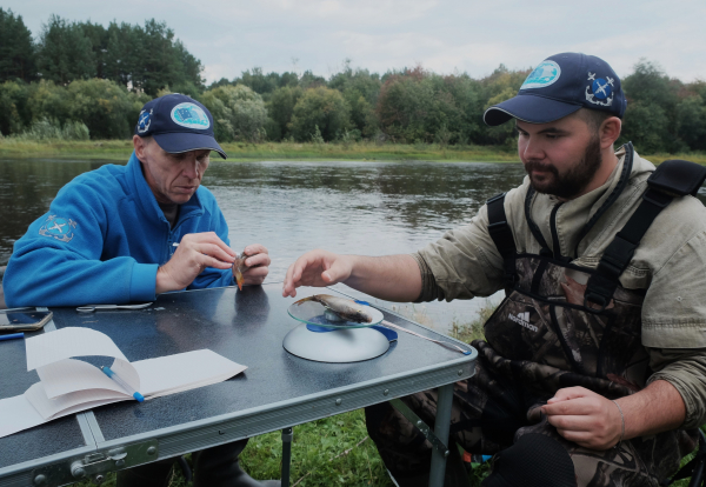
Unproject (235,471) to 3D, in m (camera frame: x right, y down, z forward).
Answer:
(-0.55, 1.07, 2.37)

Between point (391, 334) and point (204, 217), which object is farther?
point (204, 217)

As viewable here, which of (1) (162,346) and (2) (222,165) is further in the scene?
(2) (222,165)

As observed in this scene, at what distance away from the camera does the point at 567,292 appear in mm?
1960

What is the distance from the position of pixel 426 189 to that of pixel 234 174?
8.62 meters

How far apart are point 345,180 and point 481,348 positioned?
18455 mm

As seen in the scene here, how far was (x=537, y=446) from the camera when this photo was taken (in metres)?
1.59

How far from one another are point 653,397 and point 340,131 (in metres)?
52.9

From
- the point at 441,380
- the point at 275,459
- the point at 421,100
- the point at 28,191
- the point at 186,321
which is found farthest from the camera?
the point at 421,100

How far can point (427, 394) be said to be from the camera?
85.7 inches

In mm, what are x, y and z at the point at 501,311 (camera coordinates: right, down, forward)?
(641, 291, 2172)

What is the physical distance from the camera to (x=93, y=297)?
6.59 feet

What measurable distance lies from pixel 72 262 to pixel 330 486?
1.71 m

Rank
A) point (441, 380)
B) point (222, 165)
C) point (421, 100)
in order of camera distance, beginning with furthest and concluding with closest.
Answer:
1. point (421, 100)
2. point (222, 165)
3. point (441, 380)

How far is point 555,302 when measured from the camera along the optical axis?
1.97 m

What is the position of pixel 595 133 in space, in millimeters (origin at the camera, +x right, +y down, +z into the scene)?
(1009, -457, 2094)

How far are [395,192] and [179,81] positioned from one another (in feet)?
234

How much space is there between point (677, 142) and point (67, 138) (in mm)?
49532

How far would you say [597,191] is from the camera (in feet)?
6.65

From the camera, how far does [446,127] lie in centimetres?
5066

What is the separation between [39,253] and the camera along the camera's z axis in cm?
202

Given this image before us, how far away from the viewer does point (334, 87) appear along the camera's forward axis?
232 feet

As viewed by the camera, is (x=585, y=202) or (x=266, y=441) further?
(x=266, y=441)
